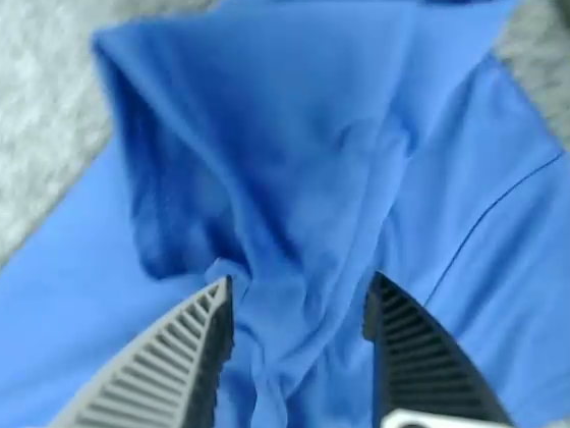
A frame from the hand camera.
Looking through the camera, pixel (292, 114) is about 16.3 centimeters away.
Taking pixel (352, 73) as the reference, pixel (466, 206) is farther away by 2.9 centimeters.
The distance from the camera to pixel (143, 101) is 16.5 centimeters.
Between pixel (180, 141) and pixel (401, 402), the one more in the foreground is pixel (401, 402).
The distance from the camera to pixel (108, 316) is 18.7 centimeters.
